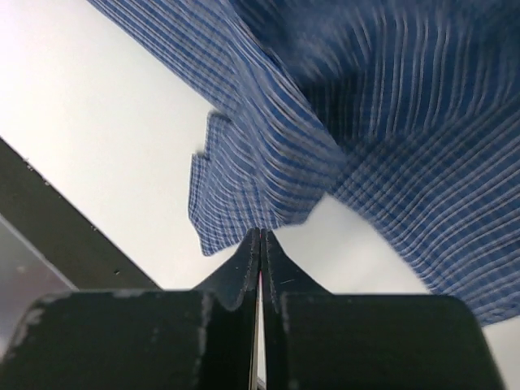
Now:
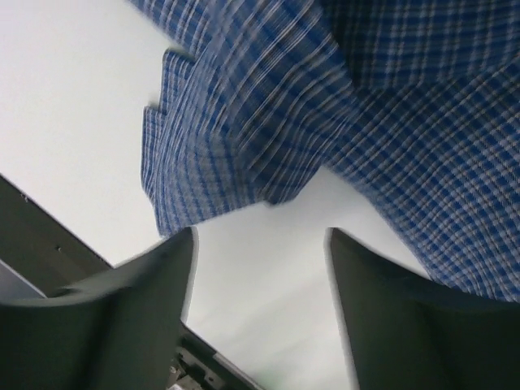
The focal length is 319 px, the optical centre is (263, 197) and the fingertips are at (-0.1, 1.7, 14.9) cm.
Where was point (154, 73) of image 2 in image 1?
[200, 129]
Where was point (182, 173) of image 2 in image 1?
[221, 205]
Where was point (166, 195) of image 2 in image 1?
[209, 223]
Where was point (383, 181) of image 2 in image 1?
[378, 208]
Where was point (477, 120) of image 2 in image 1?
[447, 160]
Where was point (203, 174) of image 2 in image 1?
[237, 204]
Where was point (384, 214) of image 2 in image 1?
[382, 236]
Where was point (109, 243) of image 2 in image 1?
[159, 265]
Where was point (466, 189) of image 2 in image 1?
[448, 214]
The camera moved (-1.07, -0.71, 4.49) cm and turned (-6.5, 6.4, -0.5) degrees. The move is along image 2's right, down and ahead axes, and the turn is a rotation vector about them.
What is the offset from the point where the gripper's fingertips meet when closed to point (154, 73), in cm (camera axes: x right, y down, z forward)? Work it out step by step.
Same point in image 1: (200, 129)
Lens distortion: small
Without the rotation = (200, 129) rotated by (6.5, -6.4, 0.5) degrees = (160, 87)
Disparity in y = 87 - 73 = 14 px
Pixels from centre = 87 - 197 = -110 px
Depth = (focal length * move down - pixels from centre * move ahead) / disparity = (319 * (-0.71) - (-110) * 4.49) / 14 = (-226.49 - (-493.9)) / 14 = 267.41 / 14 = 19.1 cm
Right of the camera = (x - centre x) * depth / focal length = (154 - 263) * 19.1 / 319 = -6.5 cm
Down from the camera = (y - centre y) * depth / focal length = (73 - 197) * 19.1 / 319 = -7.4 cm
From the fingertips = (right, down, depth) - fingertips = (-6.5, -7.4, 19.1) - (-0.1, 1.7, 14.9) = (-6.4, -9.1, 4.2) cm
Between the fingers? no
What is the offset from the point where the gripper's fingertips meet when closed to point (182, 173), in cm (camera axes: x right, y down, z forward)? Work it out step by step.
Same point in image 1: (221, 205)
Lens distortion: small
Without the rotation = (221, 205) rotated by (6.5, -6.4, 0.5) degrees = (184, 168)
Disparity in y = 168 - 173 = -5 px, too small to triangulate
Depth by eye ≈ 16.0 cm
Right of the camera = (x - centre x) * depth / focal length = (182 - 263) * 16.0 / 319 = -4.1 cm
Down from the camera = (y - centre y) * depth / focal length = (173 - 197) * 16.0 / 319 = -1.2 cm
From the fingertips = (right, down, depth) - fingertips = (-4.1, -1.2, 16.0) - (-0.1, 1.7, 14.9) = (-4.0, -2.9, 1.1) cm
Between the fingers? no
